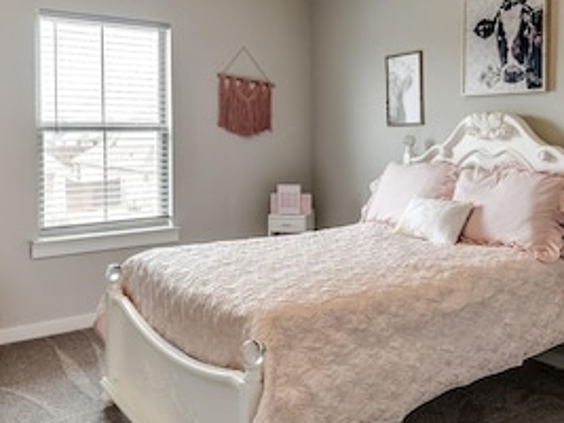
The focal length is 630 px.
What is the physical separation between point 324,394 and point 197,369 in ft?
1.41

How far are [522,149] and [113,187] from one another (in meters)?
2.69

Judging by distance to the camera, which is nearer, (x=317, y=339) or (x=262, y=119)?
(x=317, y=339)

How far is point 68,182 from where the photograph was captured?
4274 mm

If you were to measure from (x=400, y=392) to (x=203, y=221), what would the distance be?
270cm

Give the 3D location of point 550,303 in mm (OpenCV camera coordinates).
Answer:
(1189, 401, 2722)

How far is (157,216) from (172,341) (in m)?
2.18

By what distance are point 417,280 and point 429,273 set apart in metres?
0.10

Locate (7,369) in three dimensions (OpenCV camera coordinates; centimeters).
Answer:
(-143, 81, 365)

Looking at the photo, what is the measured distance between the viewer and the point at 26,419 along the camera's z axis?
9.99 feet

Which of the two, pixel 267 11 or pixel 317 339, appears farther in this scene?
pixel 267 11

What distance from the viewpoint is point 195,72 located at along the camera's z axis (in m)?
4.52

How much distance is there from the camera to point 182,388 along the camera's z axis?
235cm

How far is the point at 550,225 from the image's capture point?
284cm

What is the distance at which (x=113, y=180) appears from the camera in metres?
4.42

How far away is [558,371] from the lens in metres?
3.33

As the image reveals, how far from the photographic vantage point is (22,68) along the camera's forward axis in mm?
3976

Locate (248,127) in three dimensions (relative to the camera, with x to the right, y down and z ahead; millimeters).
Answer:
(-237, -641, 4746)

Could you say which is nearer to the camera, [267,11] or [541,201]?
[541,201]

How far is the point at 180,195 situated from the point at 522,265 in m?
2.62

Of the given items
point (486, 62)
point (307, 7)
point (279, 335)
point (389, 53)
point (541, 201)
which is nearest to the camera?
point (279, 335)

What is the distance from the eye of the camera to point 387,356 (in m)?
2.20

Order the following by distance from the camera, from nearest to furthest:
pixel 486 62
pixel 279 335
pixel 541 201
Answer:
pixel 279 335 → pixel 541 201 → pixel 486 62
